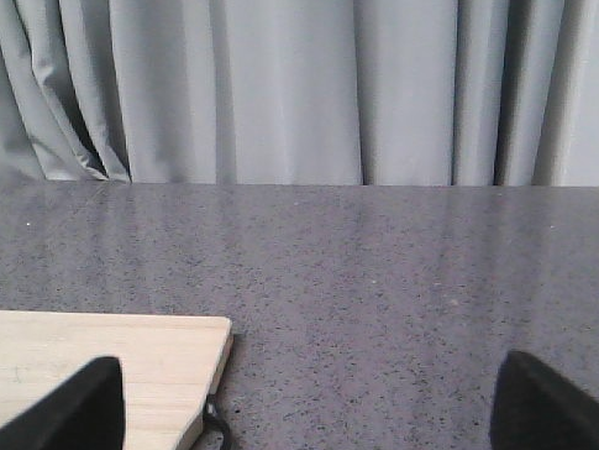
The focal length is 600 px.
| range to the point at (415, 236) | 61.5 cm. |
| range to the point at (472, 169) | 73.0 cm. |
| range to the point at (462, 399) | 39.0 cm. |
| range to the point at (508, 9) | 65.7 cm. |
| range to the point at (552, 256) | 56.8 cm. |
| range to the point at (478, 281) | 53.0 cm. |
